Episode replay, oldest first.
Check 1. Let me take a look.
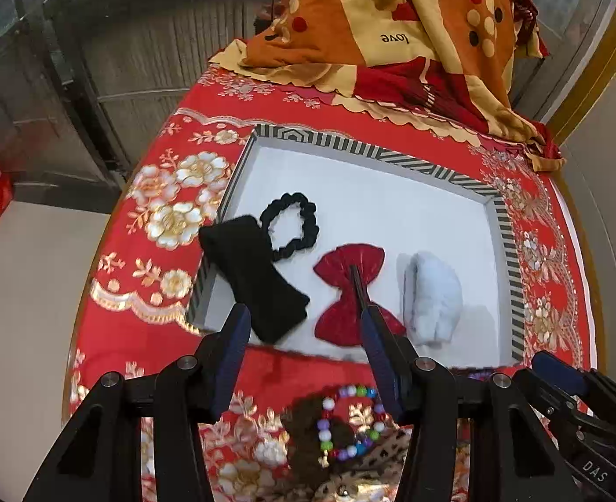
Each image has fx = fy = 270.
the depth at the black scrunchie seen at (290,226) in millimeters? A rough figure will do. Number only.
271
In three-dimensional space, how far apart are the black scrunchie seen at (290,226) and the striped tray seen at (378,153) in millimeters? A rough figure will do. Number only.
135
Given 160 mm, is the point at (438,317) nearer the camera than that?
no
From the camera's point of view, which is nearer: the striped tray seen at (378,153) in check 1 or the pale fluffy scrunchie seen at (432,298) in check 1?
pale fluffy scrunchie
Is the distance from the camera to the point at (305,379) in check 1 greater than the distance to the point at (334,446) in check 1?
yes
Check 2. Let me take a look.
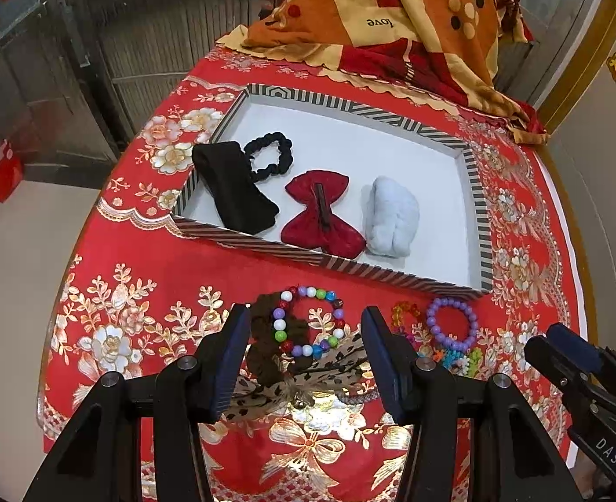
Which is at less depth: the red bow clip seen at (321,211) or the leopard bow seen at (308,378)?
leopard bow
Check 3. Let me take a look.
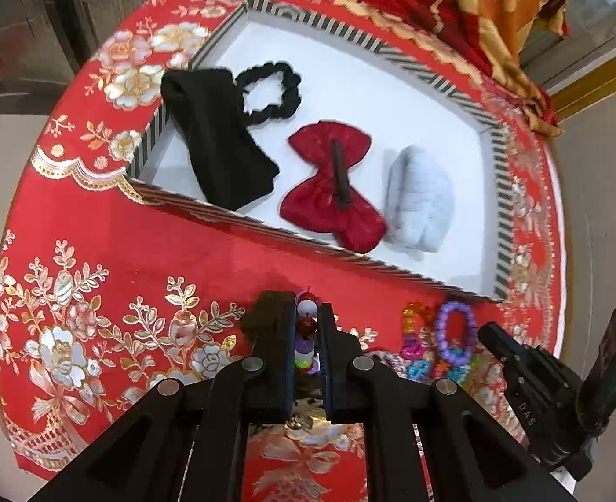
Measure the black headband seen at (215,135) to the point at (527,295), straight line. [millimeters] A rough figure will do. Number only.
407
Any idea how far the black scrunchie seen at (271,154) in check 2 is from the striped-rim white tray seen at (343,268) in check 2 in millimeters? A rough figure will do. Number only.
166
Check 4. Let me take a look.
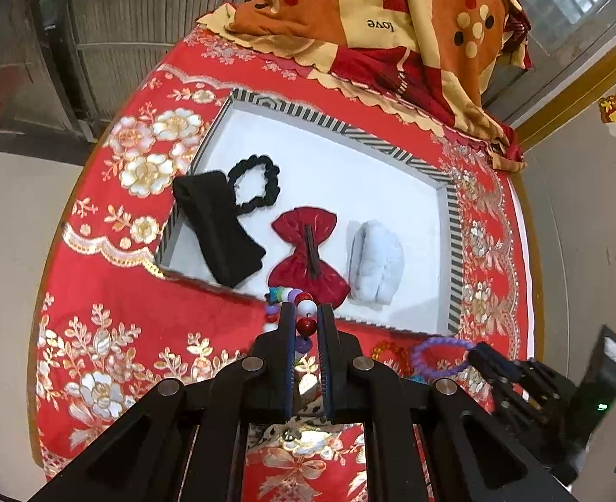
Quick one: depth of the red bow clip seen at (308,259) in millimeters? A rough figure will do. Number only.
261
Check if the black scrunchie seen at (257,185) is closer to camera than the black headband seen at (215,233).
no
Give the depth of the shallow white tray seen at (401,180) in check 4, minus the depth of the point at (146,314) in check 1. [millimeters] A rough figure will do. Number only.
141
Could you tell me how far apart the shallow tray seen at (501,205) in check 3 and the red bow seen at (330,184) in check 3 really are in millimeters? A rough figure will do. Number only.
206
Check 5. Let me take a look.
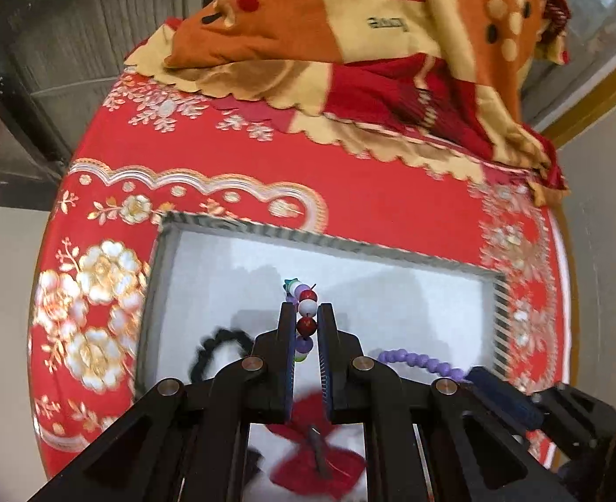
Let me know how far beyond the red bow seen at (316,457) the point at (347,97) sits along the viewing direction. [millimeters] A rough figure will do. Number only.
101
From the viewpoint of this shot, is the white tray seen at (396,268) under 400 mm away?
yes
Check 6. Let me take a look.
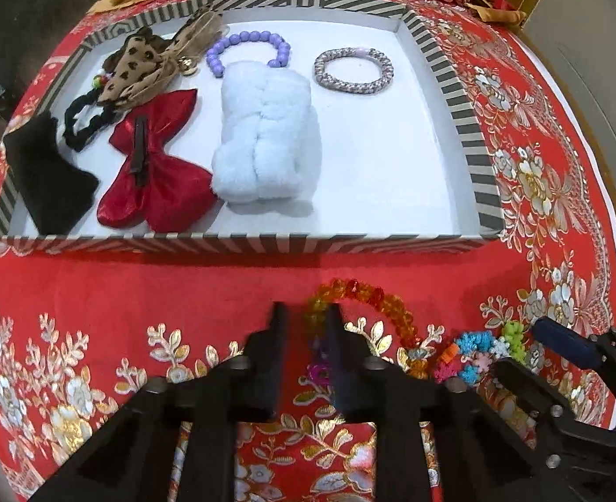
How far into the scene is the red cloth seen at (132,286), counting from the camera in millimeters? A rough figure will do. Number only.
127
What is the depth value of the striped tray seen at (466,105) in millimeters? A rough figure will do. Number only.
129
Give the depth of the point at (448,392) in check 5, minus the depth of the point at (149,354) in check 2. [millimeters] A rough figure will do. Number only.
-144
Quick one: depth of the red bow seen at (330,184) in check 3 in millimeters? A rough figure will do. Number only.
190
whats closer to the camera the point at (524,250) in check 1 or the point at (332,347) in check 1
point at (332,347) in check 1
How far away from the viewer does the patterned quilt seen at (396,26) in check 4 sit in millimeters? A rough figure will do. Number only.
377
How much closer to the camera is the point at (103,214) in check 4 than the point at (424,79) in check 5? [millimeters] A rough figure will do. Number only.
82
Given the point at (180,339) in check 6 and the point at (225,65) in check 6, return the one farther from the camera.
point at (225,65) in check 6
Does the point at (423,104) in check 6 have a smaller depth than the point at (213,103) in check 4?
yes
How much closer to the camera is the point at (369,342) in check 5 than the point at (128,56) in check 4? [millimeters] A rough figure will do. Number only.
372
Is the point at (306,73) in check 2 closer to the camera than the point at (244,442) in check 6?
no
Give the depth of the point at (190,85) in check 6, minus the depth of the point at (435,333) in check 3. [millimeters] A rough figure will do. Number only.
-53
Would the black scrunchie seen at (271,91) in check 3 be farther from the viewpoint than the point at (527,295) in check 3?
no
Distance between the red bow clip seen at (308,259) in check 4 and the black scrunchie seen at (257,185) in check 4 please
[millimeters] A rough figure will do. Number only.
101
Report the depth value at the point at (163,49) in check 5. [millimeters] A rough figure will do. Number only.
241
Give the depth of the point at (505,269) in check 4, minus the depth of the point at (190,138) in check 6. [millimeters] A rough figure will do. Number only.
252
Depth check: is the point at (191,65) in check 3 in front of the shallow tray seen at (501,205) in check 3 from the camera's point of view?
yes
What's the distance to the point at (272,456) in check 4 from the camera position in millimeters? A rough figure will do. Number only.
211
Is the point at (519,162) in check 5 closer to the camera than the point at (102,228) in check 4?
no
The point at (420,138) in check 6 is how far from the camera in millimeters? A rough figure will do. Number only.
159
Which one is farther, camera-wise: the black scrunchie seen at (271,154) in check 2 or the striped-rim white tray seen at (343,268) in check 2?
black scrunchie
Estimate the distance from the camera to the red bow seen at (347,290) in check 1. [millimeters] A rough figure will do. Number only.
237
